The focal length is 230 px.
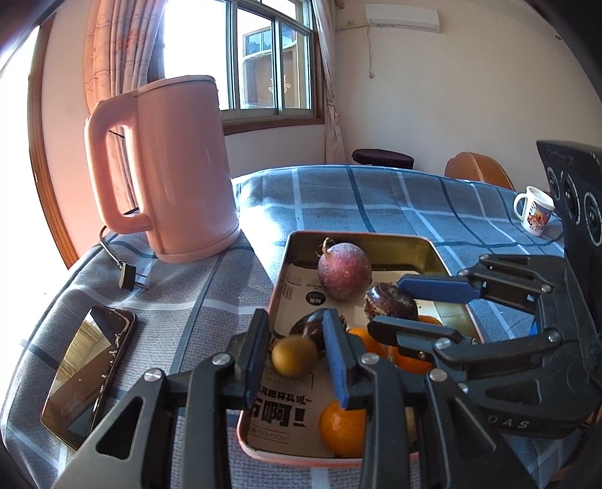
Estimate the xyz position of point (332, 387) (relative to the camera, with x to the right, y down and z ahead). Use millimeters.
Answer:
(27, 91, 141)

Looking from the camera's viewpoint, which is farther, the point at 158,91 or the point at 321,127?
the point at 321,127

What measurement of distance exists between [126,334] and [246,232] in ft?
0.714

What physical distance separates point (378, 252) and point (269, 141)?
1.522 metres

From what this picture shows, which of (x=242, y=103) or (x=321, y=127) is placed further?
(x=321, y=127)

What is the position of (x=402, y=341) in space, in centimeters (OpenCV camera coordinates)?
(5.6, 4.3, 10.4)

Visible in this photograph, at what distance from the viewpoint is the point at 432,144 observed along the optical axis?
6.230 feet

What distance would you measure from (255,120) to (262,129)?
0.087m

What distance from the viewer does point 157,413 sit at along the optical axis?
4.9 centimetres

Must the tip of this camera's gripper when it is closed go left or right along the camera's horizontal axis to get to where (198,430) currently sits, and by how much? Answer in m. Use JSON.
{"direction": "left", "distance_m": 0.026}

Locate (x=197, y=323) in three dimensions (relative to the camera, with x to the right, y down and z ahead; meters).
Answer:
(-0.085, 0.058, 0.184)

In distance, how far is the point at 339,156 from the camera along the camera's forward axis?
225.9cm

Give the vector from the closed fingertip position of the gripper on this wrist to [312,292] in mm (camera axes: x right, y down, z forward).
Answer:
(18, -1, 90)

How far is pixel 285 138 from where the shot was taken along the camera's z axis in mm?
1632

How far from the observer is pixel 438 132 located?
5.887 ft

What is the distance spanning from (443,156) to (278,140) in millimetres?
1757

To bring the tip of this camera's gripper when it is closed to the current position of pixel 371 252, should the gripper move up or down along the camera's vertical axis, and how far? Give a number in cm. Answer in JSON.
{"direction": "up", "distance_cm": 4.0}

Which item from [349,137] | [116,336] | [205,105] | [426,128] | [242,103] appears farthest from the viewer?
[349,137]

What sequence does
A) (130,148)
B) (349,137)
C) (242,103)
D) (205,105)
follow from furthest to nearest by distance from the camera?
(349,137)
(242,103)
(205,105)
(130,148)

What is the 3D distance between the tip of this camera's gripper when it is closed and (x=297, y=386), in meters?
0.055

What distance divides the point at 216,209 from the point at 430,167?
2535 millimetres

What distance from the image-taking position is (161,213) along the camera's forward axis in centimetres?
23.9

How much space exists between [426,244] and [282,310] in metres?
0.161

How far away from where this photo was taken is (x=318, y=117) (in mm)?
2028

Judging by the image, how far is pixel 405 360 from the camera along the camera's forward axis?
4.72 inches

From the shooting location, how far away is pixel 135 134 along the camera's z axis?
181mm

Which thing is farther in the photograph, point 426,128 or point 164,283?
point 426,128
